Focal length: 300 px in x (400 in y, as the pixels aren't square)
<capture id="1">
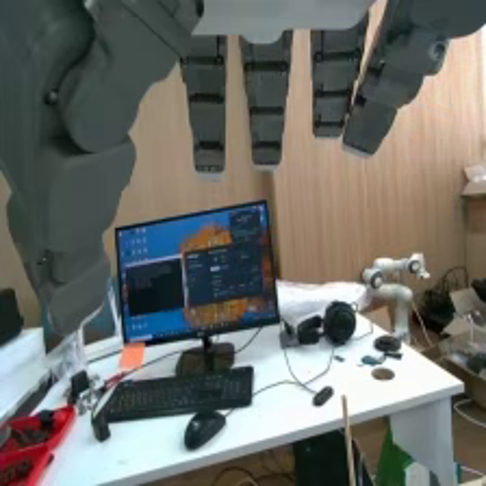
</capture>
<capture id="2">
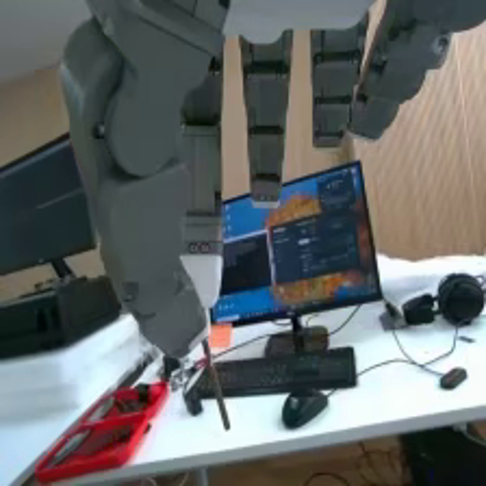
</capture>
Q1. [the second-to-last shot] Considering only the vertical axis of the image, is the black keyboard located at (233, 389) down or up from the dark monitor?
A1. Down

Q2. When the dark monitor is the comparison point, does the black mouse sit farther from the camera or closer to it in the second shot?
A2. Closer

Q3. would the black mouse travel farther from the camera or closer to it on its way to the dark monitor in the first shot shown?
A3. Farther

